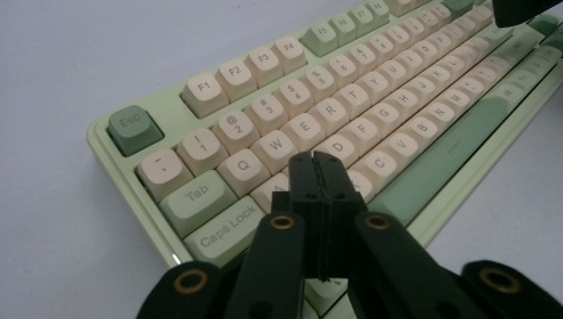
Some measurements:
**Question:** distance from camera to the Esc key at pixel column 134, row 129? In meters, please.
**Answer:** 0.126 m

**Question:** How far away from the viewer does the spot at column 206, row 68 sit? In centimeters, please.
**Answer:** 20.6 cm

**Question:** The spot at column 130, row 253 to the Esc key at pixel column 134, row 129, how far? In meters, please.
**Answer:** 0.057 m

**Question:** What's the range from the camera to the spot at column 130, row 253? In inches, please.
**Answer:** 5.2 in

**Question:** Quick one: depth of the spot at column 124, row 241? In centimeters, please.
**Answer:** 13.6 cm

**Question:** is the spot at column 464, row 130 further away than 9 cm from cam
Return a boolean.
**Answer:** True

